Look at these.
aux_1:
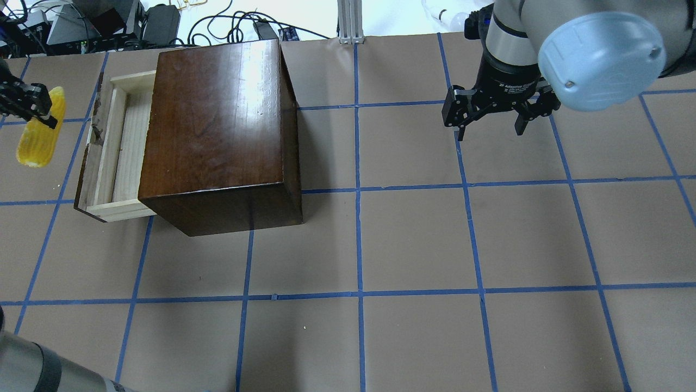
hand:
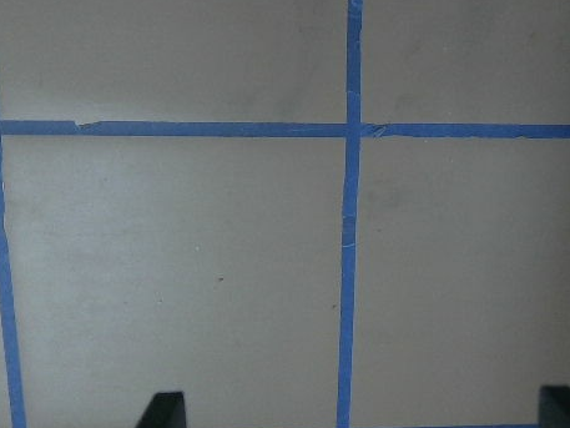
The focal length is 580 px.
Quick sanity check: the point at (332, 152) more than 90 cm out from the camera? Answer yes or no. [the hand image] no
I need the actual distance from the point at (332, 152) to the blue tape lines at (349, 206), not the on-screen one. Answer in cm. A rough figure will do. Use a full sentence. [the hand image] In the real scene, the point at (332, 152) and the blue tape lines at (349, 206) are separated by 4 cm, point to point.
